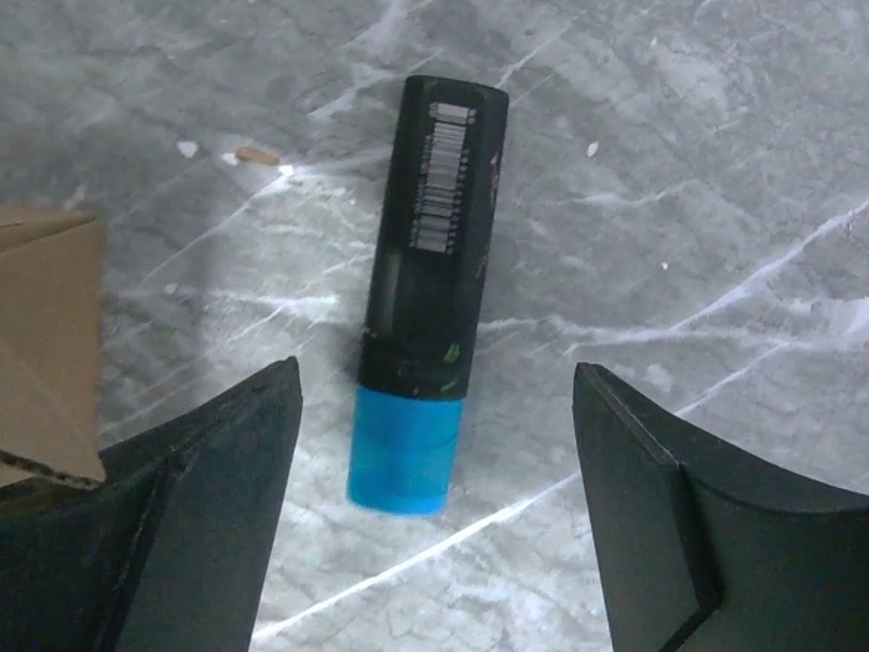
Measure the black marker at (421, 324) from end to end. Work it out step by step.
Real size ≈ 10.4 cm
Edges: (394, 512), (457, 82)
Apparent size = √((457 − 394)² + (512 − 82)²) = 435 px
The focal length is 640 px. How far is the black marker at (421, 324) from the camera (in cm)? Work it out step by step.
Depth = focal length × real size / apparent size = 640 × 10.4 / 435 = 15.3 cm
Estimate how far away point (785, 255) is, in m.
0.16
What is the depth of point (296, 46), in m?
0.15
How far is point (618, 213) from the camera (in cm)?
15.9
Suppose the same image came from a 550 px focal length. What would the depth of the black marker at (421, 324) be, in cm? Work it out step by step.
Depth = focal length × real size / apparent size = 550 × 10.4 / 435 = 13.1 cm
